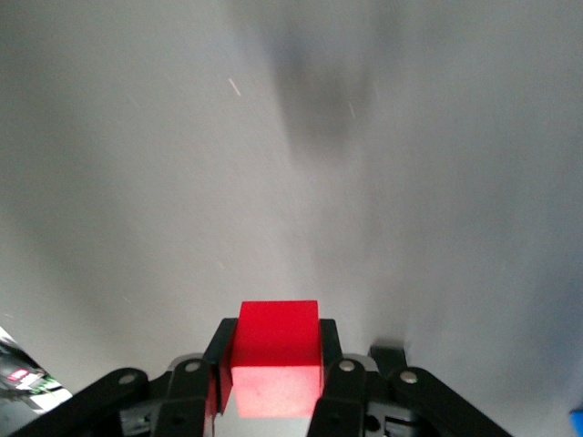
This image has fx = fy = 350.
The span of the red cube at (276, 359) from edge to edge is 3.3 cm.
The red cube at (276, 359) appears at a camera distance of 12.7 cm.
